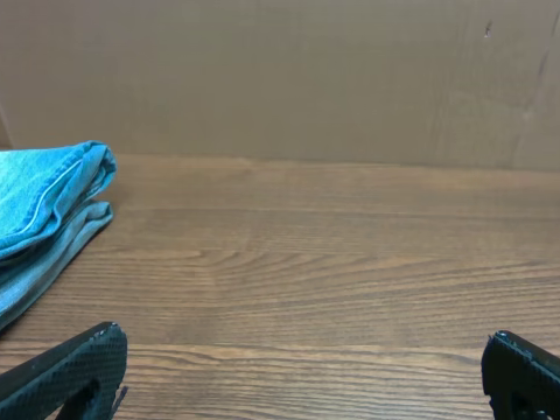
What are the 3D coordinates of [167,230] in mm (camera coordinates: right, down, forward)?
(-125, 23, 436)

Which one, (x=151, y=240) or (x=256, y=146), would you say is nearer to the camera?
(x=151, y=240)

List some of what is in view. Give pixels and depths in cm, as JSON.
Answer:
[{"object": "cardboard wall", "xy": [285, 82], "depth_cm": 56.5}]

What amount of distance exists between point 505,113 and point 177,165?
520 mm

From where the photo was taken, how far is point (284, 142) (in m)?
0.612

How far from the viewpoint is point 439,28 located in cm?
51.8

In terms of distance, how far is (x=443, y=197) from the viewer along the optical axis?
0.519 m

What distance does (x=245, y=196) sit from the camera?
0.508 m

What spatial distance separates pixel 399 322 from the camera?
1.046ft

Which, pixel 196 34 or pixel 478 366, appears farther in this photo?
pixel 196 34

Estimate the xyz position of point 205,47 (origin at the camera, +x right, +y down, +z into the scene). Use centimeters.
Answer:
(-10.4, -23.1, 54.6)

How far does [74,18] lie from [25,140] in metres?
0.217

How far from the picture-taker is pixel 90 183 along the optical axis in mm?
398

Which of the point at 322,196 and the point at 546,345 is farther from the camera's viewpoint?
the point at 322,196

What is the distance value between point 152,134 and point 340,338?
1.498 ft

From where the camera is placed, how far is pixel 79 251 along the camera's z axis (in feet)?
1.315

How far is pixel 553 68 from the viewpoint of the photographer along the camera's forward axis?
1.761 ft

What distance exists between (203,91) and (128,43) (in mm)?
117
